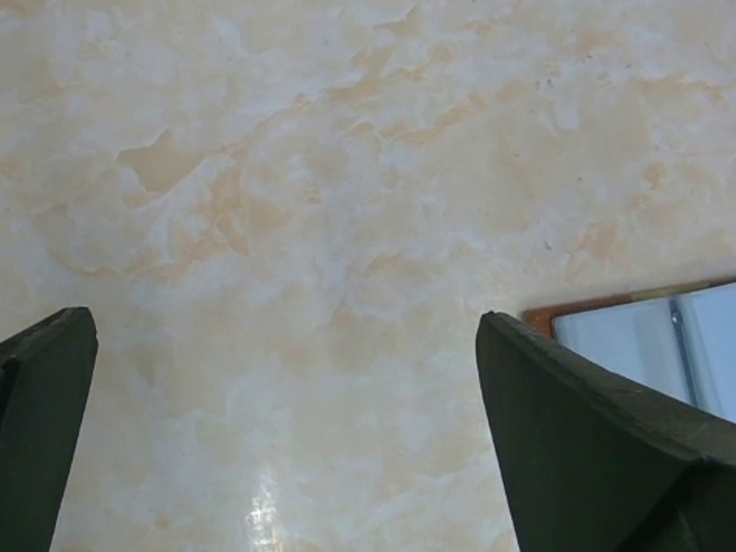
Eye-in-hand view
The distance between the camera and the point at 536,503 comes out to 4.7 inches.
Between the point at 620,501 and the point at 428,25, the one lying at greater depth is the point at 428,25.
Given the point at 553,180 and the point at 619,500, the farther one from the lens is the point at 553,180.
